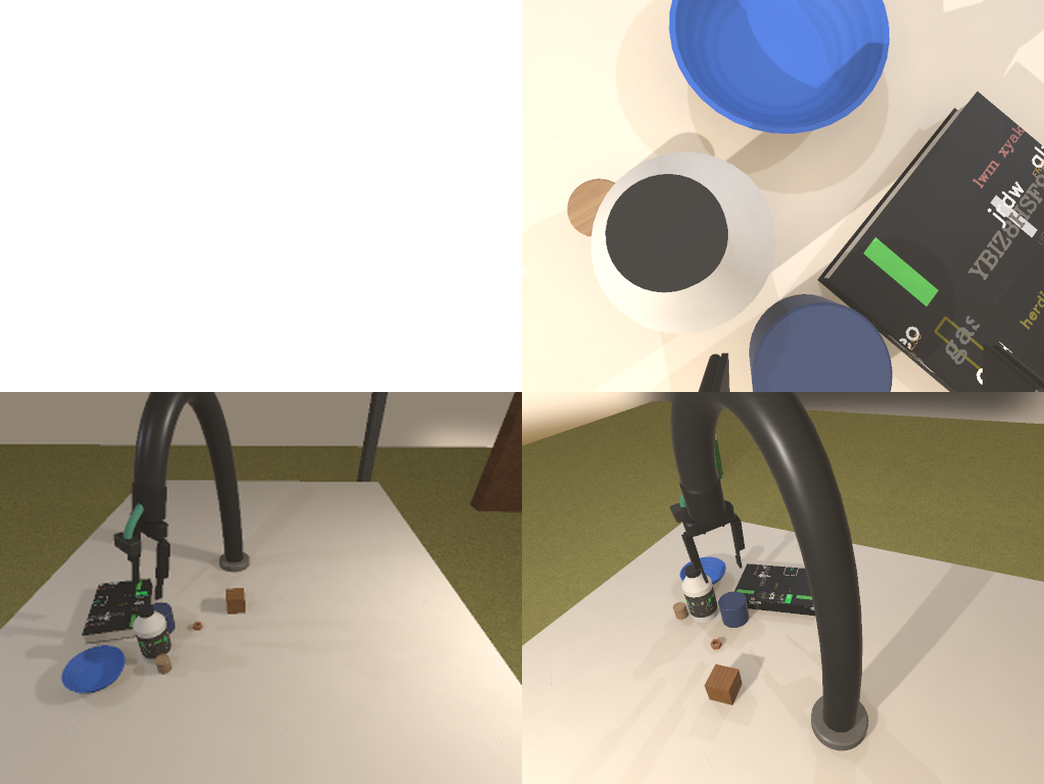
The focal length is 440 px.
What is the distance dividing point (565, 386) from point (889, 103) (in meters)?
0.230

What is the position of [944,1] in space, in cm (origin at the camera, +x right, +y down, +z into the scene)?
(10.0, -12.0, 27.2)

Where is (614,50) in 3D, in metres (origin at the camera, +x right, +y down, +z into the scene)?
(-0.094, -0.080, 0.247)

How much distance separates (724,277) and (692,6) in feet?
0.536

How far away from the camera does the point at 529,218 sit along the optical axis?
22.9 centimetres

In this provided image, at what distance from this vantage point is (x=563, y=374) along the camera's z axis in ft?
0.719

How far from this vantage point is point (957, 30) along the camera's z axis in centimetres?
27.0

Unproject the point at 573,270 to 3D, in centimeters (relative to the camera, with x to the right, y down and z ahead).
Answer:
(-10.7, 3.8, 22.7)

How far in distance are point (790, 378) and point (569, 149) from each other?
0.164 meters

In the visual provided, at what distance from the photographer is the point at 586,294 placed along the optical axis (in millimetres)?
226

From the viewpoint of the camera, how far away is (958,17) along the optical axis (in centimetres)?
27.1

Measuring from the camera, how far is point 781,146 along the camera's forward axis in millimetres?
248

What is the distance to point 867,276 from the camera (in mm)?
215

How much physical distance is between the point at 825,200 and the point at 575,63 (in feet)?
0.512

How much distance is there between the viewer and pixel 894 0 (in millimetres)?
269

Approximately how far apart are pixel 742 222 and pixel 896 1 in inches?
7.89

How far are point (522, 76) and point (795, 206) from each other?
0.163 m

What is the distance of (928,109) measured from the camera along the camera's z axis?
0.260 meters
